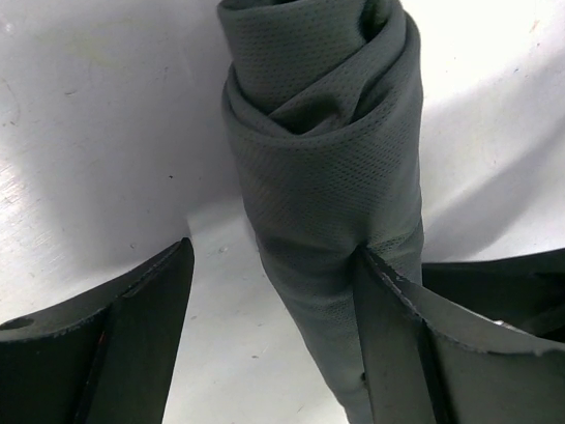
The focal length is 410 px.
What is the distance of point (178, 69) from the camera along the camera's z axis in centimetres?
11.9

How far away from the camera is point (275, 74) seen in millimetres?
108

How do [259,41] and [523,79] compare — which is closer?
[259,41]

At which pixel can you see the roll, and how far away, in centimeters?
(320, 140), 11.1 centimeters

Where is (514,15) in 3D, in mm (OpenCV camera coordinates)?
(95, -80, 161)

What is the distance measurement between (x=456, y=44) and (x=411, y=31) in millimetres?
50

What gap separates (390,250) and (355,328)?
37mm

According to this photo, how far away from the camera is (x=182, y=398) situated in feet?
0.670

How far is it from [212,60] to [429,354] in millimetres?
99

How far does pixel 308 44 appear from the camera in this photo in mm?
103

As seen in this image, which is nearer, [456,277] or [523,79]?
[523,79]

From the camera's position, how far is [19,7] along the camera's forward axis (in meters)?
0.096

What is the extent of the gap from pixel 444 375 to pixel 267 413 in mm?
213

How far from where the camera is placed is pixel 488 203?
228 millimetres

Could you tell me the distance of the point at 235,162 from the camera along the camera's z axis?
0.130m

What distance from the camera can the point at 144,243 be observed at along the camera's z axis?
0.477 ft

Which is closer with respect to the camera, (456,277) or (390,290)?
(390,290)

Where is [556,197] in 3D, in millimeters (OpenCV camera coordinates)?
(177, -9, 257)
